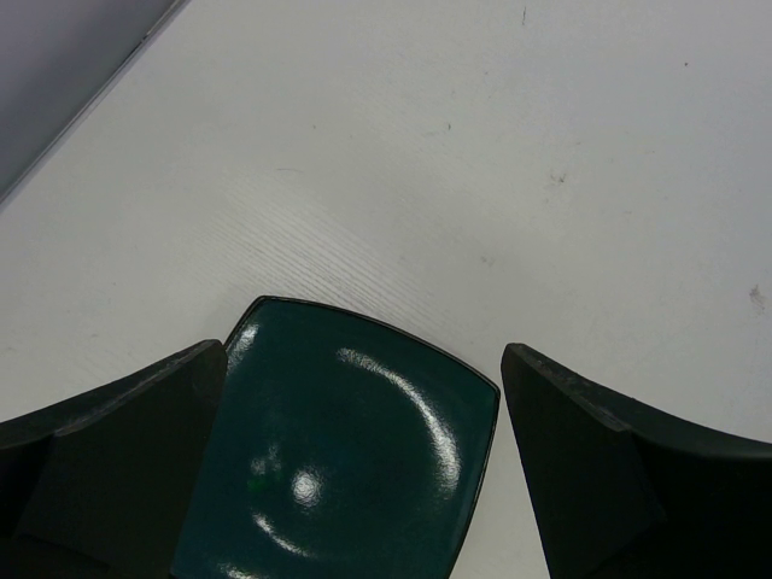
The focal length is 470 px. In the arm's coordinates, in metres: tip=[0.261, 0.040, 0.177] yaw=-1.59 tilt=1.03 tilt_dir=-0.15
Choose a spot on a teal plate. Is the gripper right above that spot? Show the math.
Teal plate: at (350, 446)
Spot straight below the gripper: (322, 355)
Offset right in the image ~ 0.018 m
Offset up in the image ~ -0.055 m
Image right, in the arm's axes = (cos(yaw), sin(yaw)) = (cos(-1.59), sin(-1.59)) = (-0.019, -1.000)
Image up, in the arm's axes = (-sin(yaw), cos(yaw)) = (1.000, -0.019)
Move = offset right * image right + offset up * image up = 0.018 * (-0.019, -1.000) + (-0.055) * (1.000, -0.019) = (-0.055, -0.017) m
Target = tip + move = (0.261, 0.040) + (-0.055, -0.017) = (0.206, 0.023) m
Length of the move = sqrt((-0.055)**2 + (-0.017)**2) = 0.058 m
Lined up (within 0.02 m)? 0.058 >= 0.02, so no
